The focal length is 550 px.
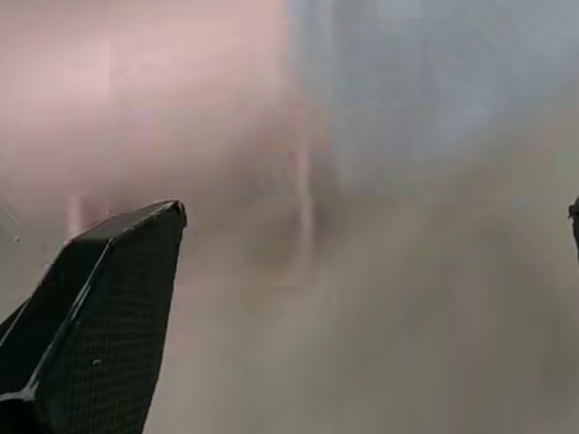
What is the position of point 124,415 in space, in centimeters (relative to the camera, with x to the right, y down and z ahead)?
(-2.1, 2.6, 7.5)

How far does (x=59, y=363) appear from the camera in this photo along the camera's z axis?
0.061 metres

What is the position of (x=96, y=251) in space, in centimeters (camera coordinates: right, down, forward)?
(-2.5, 0.4, 7.2)

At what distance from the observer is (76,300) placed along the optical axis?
6.6cm

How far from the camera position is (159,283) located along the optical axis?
3.57 inches

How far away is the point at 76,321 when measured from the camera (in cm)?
6.4

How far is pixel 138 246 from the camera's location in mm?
82

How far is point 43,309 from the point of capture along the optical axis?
6.6 cm

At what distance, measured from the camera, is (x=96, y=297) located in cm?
6.9

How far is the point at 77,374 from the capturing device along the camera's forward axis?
64 millimetres

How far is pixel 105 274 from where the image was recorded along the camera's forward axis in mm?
71

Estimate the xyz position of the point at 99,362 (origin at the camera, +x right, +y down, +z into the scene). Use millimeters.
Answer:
(-23, 17, 69)
